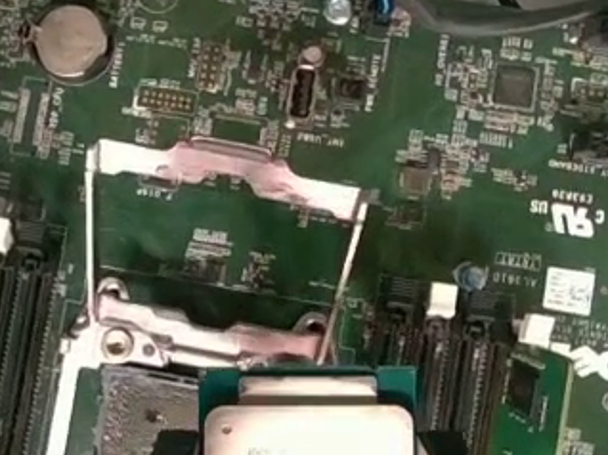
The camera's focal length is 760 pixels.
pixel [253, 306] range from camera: 20.8 cm.
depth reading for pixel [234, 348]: 19.8 cm.
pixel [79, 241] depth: 20.6 cm.
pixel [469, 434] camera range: 20.6 cm.
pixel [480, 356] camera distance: 20.5 cm.
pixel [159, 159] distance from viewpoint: 20.5 cm.
